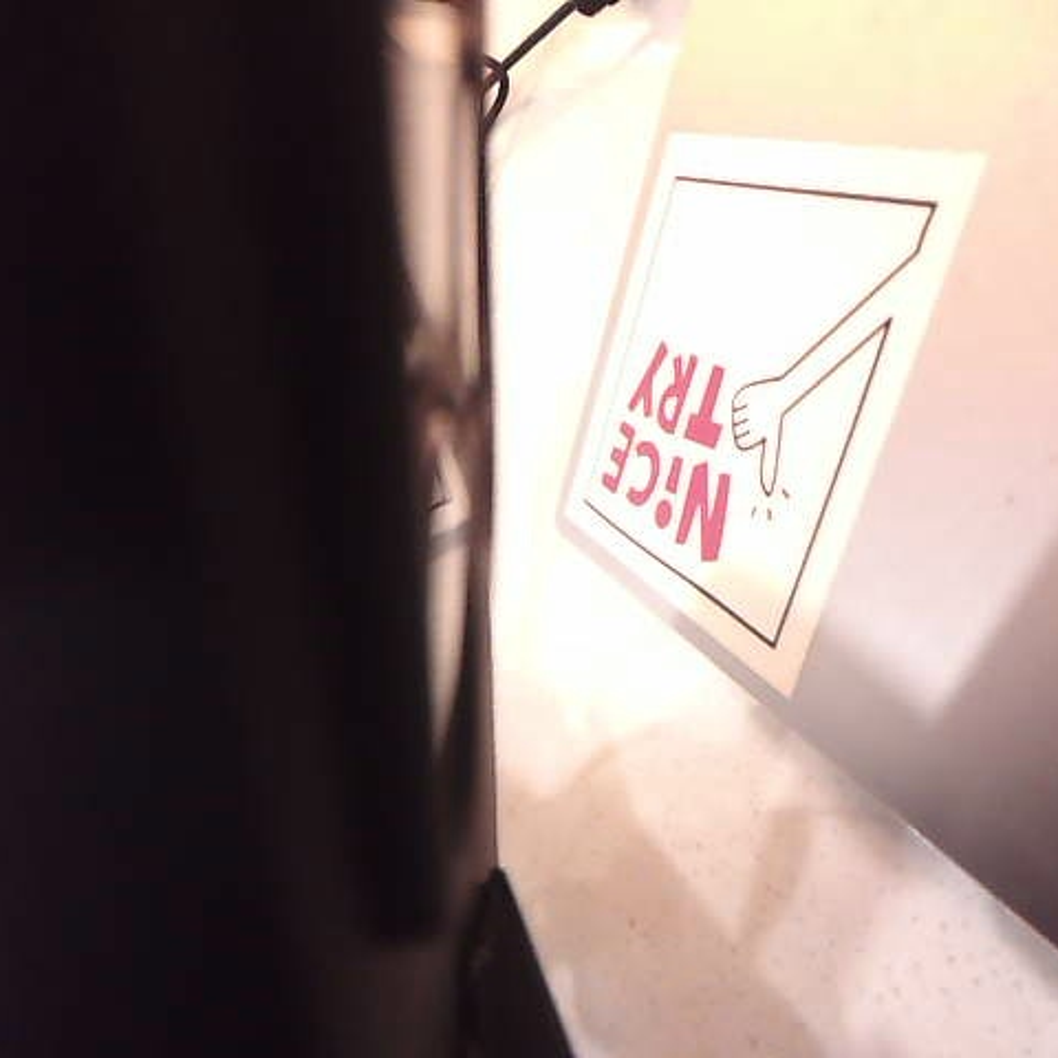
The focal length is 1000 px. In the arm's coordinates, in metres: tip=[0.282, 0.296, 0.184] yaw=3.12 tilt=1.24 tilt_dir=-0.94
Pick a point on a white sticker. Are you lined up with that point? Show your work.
White sticker: pixel (792, 263)
Going straight down, the gripper lands at: (997, 905)
Offset right in the image ≈ -0.024 m
Offset up in the image ≈ 0.107 m
Image right, in the arm's axes = (cos(yaw), sin(yaw)) = (cos(3.12), sin(3.12)) = (-1.000, 0.022)
Image up, in the arm's axes = (-sin(yaw), cos(yaw)) = (-0.022, -1.000)
Move = offset right × image right + offset up × image up = -0.024 × (-1.000, 0.022) + 0.107 × (-0.022, -1.000) = (0.022, -0.108) m
New position = tip + move = (0.282, 0.296) + (0.022, -0.108) = (0.304, 0.188) m
Distance to move = √(0.022² + (-0.108)²) = 0.110 m
Lined up (within 0.02 m)? 0.110 ≥ 0.02, so no
